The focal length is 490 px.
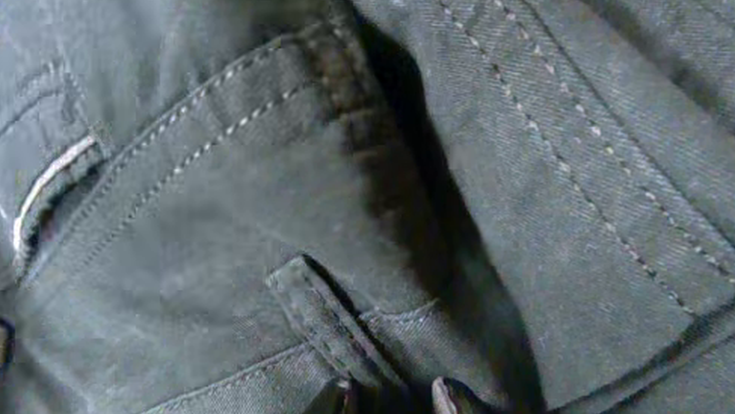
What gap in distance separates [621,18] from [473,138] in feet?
0.099

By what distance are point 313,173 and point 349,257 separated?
0.057ft

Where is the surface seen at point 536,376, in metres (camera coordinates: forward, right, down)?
(0.087, 0.031, 0.031)

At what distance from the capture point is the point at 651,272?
2.80 inches

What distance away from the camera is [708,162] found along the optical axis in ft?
0.225

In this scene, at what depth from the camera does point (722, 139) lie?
68mm

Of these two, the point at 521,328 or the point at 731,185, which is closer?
the point at 731,185

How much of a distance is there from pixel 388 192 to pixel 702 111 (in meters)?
0.051

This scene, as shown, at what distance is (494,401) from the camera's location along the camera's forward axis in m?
0.086

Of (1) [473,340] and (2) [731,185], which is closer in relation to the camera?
(2) [731,185]

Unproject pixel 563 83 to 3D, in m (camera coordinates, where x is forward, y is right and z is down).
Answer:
(0.077, 0.032, -0.020)

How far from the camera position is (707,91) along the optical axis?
7.1 centimetres

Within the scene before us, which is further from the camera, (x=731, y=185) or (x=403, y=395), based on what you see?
(x=403, y=395)

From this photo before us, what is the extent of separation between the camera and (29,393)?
16.6 centimetres

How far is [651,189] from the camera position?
0.071 meters

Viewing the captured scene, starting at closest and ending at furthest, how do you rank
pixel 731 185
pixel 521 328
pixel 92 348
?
pixel 731 185 < pixel 521 328 < pixel 92 348

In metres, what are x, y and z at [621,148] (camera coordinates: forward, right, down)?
(0.073, 0.039, -0.009)

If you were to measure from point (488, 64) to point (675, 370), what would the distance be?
60 mm

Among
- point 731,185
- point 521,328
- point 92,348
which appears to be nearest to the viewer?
point 731,185

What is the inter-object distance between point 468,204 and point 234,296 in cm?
5.8

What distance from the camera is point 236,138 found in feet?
0.321

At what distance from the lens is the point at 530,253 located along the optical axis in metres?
0.084
